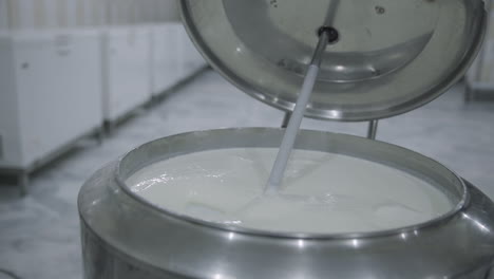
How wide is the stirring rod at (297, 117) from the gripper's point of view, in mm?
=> That'd be about 20 mm.
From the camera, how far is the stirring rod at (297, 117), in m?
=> The camera is 1.413 m from the stirring rod at (297, 117).
